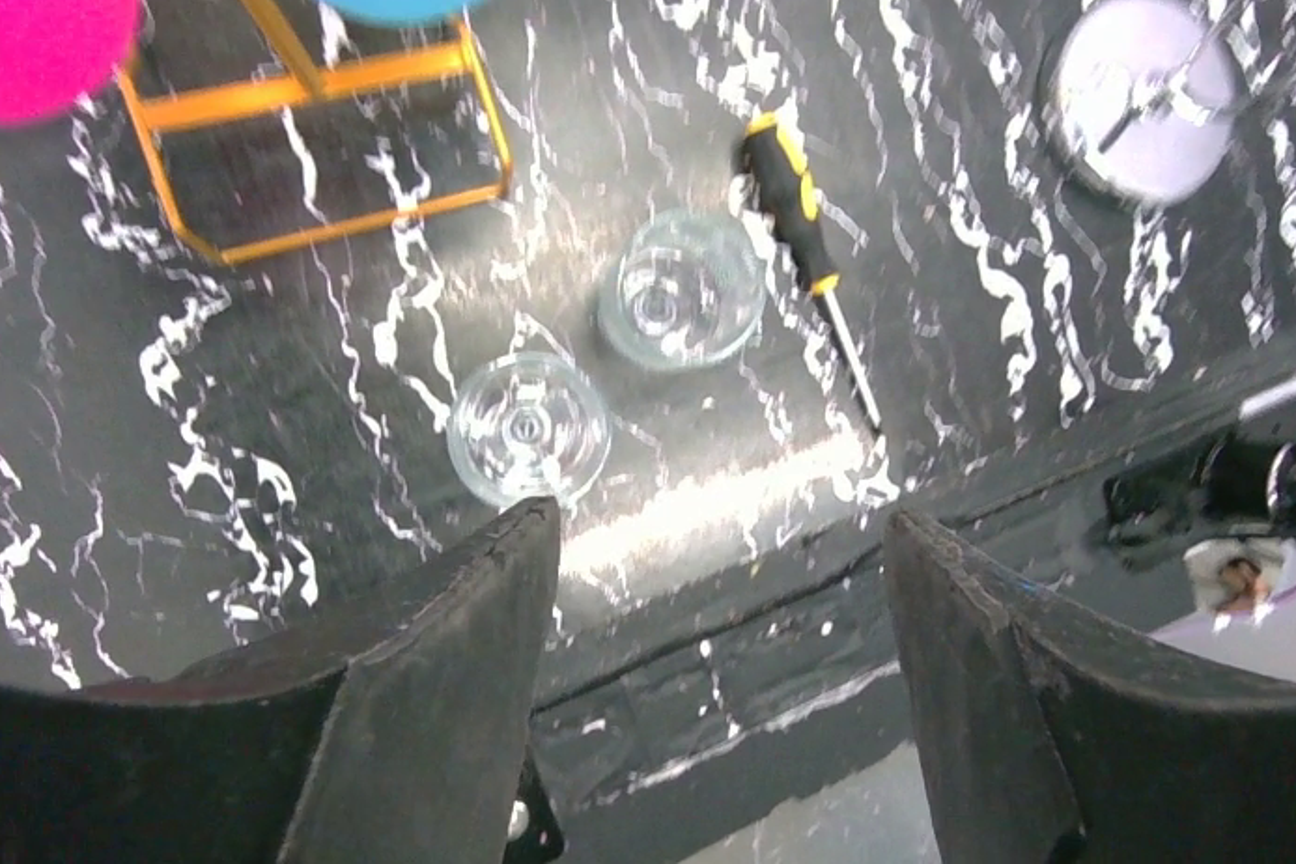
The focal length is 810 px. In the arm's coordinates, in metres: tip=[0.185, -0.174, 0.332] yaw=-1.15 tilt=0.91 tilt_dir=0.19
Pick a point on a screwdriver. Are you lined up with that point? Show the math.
Screwdriver: pixel (770, 153)
Where the gripper would land, going straight down: (564, 455)
Offset right in the picture ≈ 0.111 m
Offset up in the picture ≈ 0.170 m
Picture right, in the arm's axes = (cos(yaw), sin(yaw)) = (cos(-1.15), sin(-1.15)) = (0.408, -0.913)
Picture up, in the arm's axes = (-sin(yaw), cos(yaw)) = (0.913, 0.408)
Move = offset right × picture right + offset up × picture up = 0.111 × (0.408, -0.913) + 0.170 × (0.913, 0.408) = (0.200, -0.032) m
Goal = tip + move = (0.185, -0.174) + (0.200, -0.032) = (0.385, -0.206) m
Length of the move = √(0.200² + (-0.032)²) = 0.203 m
Lined up (within 0.02 m)? 0.203 ≥ 0.02, so no
